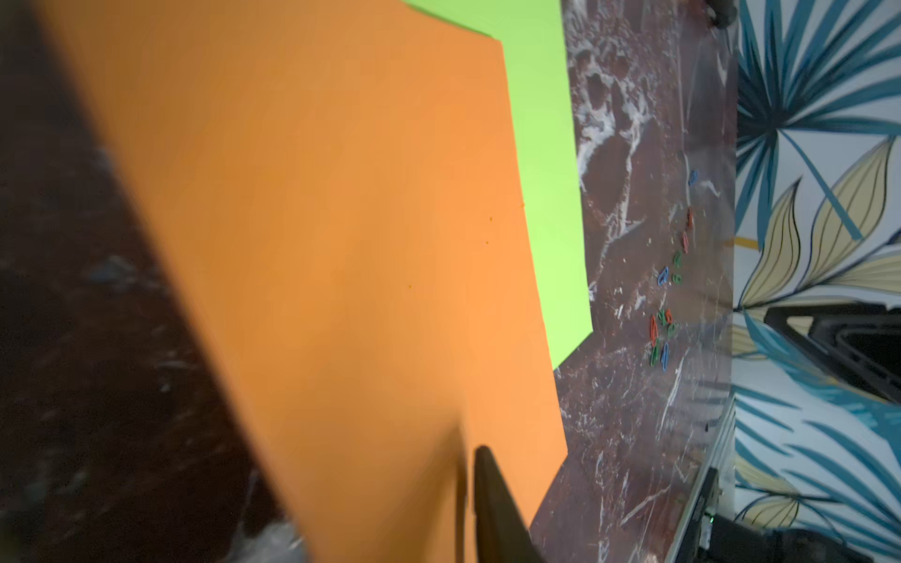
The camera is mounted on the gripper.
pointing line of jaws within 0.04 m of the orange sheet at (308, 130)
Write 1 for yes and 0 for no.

0

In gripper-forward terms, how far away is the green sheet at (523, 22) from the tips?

About 11.9 cm, forward only.

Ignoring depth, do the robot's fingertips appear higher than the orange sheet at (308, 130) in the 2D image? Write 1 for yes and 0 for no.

0.

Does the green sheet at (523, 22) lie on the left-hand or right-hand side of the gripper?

That's right.

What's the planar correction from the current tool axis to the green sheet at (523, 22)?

The sideways and vertical offset from the gripper's axis to the green sheet at (523, 22) is 3.4 cm to the right and 12.2 cm up.

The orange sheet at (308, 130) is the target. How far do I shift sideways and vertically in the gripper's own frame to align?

Move the gripper 3.6 cm to the left and 8.4 cm up.

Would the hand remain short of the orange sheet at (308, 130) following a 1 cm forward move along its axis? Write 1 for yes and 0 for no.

1

